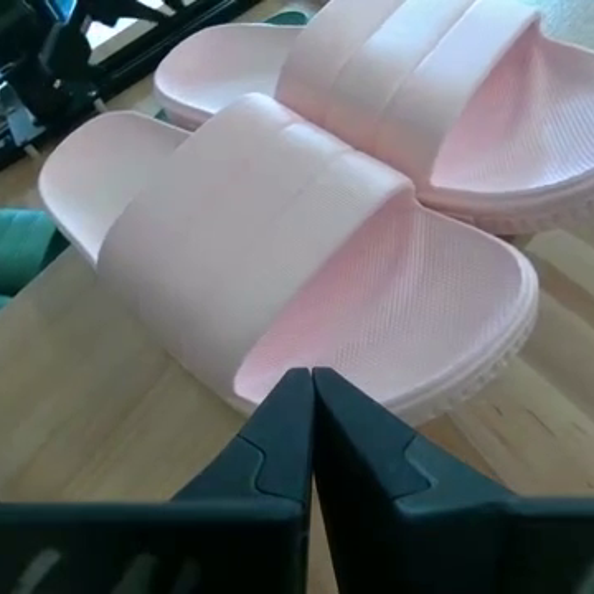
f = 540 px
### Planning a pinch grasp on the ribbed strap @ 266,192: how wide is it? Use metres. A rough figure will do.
0.09 metres.

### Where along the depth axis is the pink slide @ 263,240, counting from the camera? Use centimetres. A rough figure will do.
16 centimetres.

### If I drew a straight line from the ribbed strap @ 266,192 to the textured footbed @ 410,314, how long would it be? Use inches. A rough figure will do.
2 inches.

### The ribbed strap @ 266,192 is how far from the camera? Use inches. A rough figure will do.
7 inches.

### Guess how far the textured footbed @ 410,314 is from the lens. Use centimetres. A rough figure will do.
17 centimetres.

